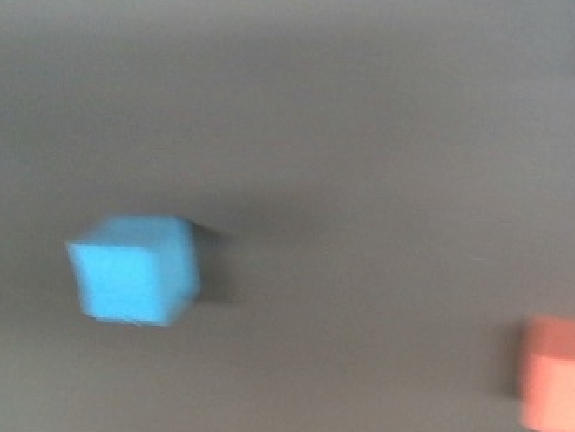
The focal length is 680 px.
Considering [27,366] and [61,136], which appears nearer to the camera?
[61,136]

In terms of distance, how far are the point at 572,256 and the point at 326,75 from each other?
0.693 feet

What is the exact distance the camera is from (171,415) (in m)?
0.61

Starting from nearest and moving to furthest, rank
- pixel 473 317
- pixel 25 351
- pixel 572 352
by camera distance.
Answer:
pixel 572 352, pixel 473 317, pixel 25 351

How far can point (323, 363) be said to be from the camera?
54.7 cm

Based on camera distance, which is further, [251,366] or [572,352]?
[251,366]

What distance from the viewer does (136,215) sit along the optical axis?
0.55 m

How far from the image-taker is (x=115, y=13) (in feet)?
1.62

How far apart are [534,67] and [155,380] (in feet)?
1.34

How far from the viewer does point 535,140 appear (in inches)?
17.24

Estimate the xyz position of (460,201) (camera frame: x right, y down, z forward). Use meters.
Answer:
(0.121, -0.010, 0.467)

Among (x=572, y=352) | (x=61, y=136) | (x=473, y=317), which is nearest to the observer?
(x=572, y=352)

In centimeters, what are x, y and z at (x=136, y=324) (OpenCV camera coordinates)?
(-12.9, 9.4, 58.8)

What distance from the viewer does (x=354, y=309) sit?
1.709 feet

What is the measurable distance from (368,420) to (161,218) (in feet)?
0.78

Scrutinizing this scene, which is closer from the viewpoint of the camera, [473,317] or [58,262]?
[473,317]

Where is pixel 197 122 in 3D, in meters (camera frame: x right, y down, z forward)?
(-0.064, -0.066, 0.506)

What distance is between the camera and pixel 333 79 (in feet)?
1.53

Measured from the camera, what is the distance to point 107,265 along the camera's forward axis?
0.49m

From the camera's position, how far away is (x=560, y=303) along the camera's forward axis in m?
0.47

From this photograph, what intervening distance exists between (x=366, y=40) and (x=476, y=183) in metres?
0.12

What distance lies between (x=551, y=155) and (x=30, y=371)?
1.640ft

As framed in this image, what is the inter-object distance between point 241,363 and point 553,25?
35.3 cm
